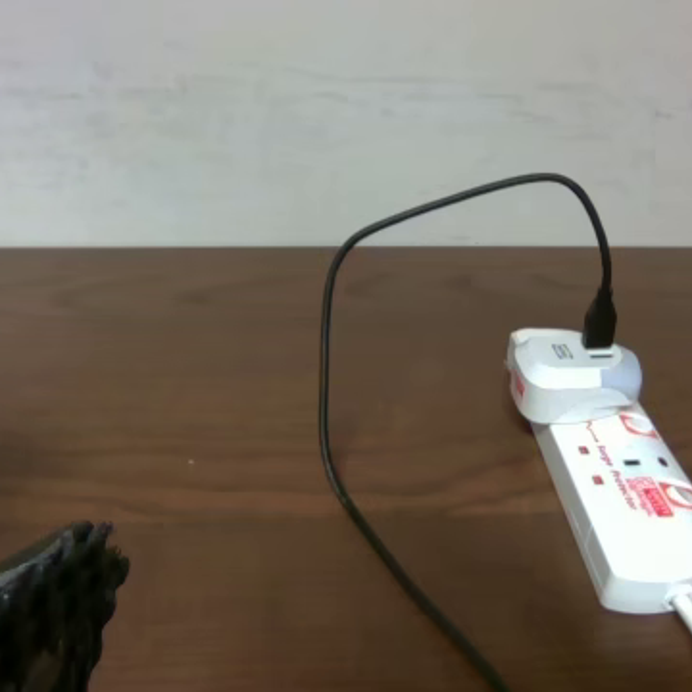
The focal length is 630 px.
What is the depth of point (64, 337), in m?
0.455
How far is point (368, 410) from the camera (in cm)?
39.1
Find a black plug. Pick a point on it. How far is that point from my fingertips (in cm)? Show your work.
Where the fingertips would meet: pixel (402, 571), depth ≈ 9.5 cm
Black plug: pixel (598, 318), depth ≈ 34.4 cm
Forward = object depth - fingertip depth = 34.4 - 9.5 = 24.9 cm
Right of the fingertips ≈ 10.8 cm
Down from the fingertips ≈ -4.8 cm
Distance = √(forward² + right² + down²) = √(24.9² + 10.8² + (-4.8)²) = 27.6 cm
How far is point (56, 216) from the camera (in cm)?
57.4
